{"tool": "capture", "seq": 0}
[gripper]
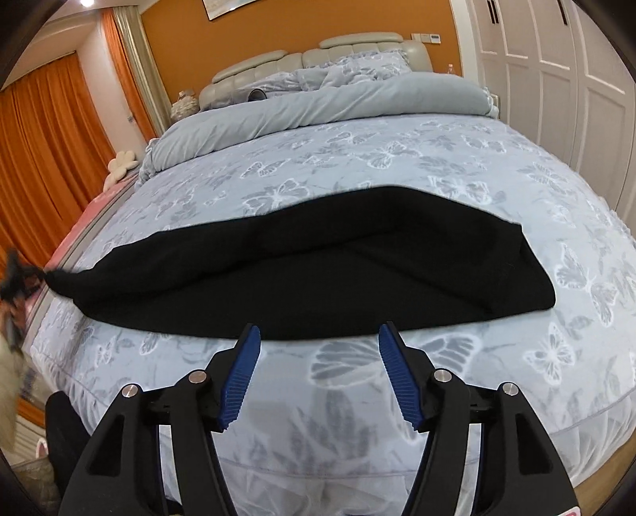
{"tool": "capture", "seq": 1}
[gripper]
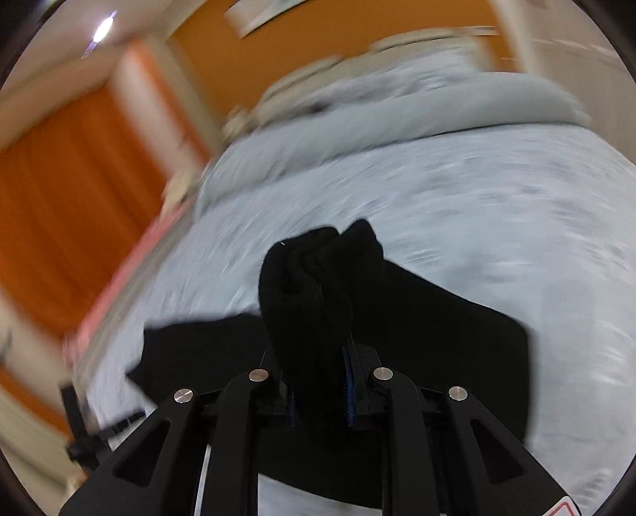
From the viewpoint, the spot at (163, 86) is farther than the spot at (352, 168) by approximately 68.5 cm.
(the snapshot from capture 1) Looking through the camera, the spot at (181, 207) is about 184.7 cm away.
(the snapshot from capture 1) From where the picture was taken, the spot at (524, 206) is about 28.7 cm away.
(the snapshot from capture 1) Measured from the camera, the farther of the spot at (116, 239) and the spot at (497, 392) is the spot at (116, 239).
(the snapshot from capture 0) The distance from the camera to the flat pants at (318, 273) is 28.7 cm.
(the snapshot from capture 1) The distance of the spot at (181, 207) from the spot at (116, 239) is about 76.1 cm.
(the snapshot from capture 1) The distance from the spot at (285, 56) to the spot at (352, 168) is 162.9 cm.
